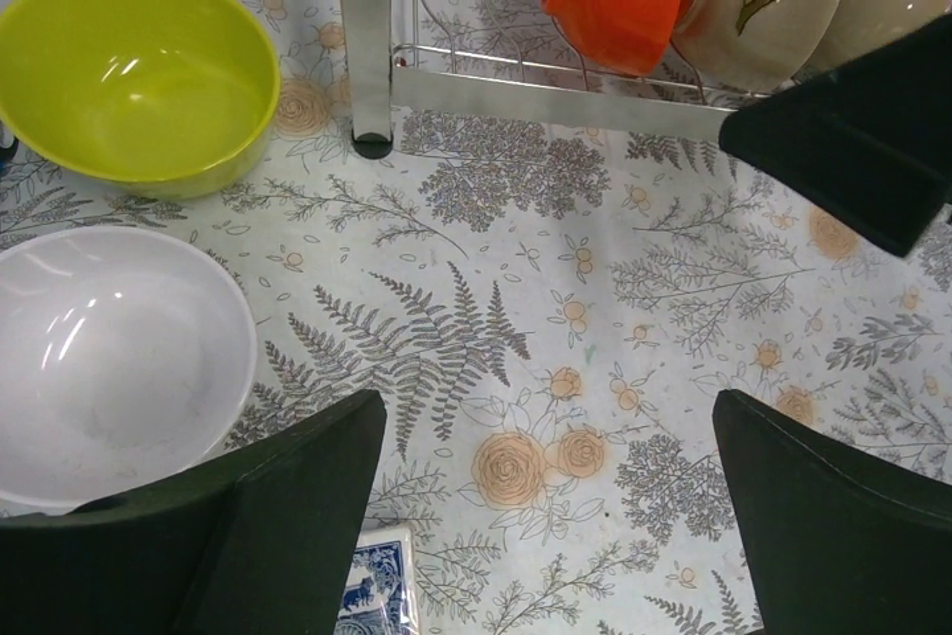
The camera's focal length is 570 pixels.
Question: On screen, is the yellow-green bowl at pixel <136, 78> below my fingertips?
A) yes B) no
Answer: B)

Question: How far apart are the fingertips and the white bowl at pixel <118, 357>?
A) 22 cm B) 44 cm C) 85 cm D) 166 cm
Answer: A)

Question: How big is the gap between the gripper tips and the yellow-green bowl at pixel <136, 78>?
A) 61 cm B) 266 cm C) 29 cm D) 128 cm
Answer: C)

